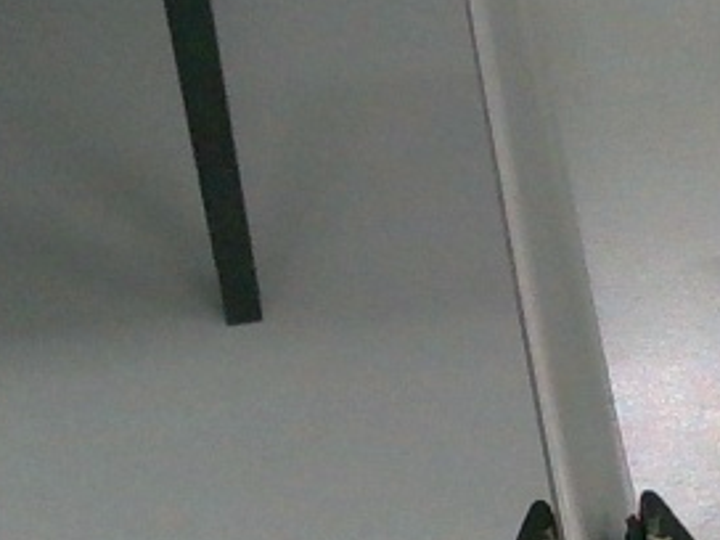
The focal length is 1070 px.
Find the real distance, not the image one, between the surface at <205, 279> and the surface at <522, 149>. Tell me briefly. Roughly 101.1 centimetres in a straight line.
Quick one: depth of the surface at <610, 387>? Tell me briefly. Looks like 10.7 centimetres.
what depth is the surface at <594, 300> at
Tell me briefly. 11.3 centimetres.
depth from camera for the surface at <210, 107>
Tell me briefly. Estimated at 93.8 centimetres.
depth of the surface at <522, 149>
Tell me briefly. I'd say 11.9 centimetres.
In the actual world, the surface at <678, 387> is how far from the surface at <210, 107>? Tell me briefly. roughly 86.0 centimetres
